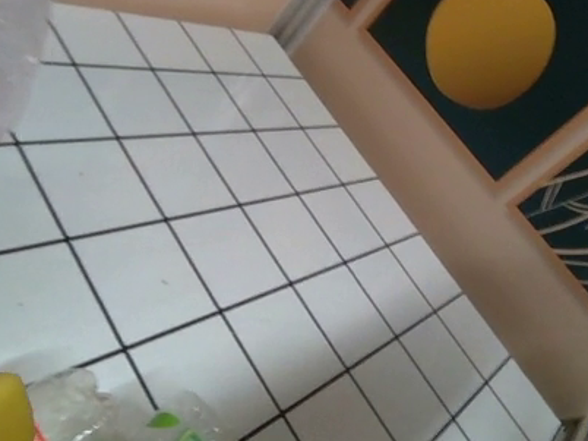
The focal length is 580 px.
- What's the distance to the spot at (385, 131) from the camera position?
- 890 mm.
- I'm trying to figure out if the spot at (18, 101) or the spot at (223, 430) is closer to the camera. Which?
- The spot at (18, 101).
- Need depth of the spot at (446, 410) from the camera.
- 612 mm.
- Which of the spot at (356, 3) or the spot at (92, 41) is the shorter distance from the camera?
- The spot at (92, 41).
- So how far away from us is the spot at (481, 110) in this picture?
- 799 mm.
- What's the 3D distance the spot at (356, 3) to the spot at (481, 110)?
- 263 mm.
